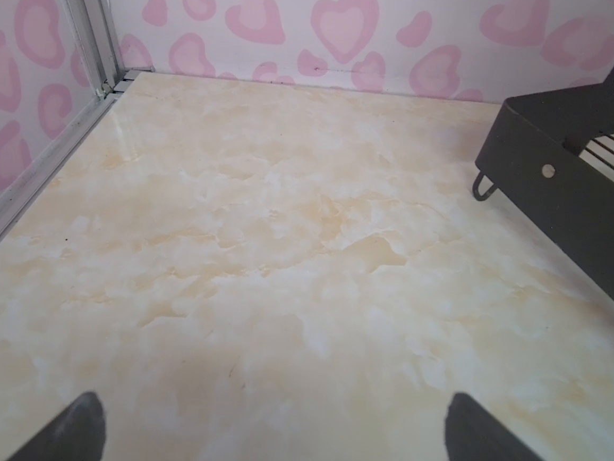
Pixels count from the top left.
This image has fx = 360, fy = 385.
Prompt: I'd like to know which is nearer the camera: the point at 13,130 or the point at 395,366.
Response: the point at 395,366

Prompt: I'd like to know which is nearer the camera: the point at 239,114 or the point at 461,234.
Response: the point at 461,234

Prompt: I'd like to know which is nearer the camera: the point at 219,345 or the point at 316,27.
Response: the point at 219,345

Prompt: Estimate how far from the lens the point at 138,323 is. I need it in inches.
Response: approx. 8.2 inches

Prompt: I'd like to know the distance between the point at 316,27 and the point at 219,345. I need it in inches.
Response: approx. 13.7 inches

Prompt: I'm wondering how far the point at 461,234 is from the point at 138,323. I need it in inches.
Response: approx. 9.1 inches

